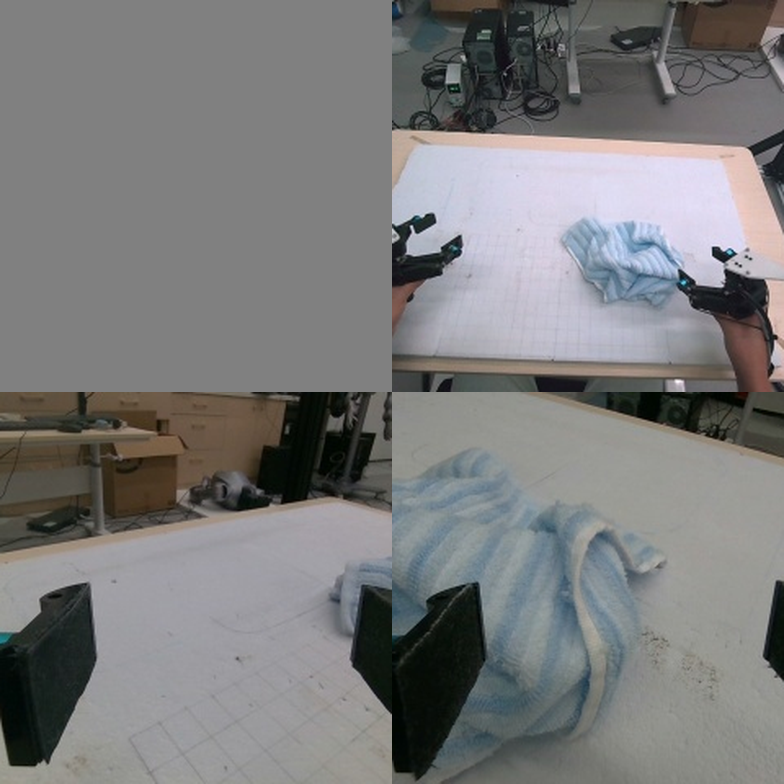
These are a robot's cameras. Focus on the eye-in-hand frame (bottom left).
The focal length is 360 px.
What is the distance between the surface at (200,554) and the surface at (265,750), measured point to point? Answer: About 26.8 centimeters.
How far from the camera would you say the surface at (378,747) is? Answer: About 20.3 centimeters.
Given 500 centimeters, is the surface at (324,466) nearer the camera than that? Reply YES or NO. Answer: YES.
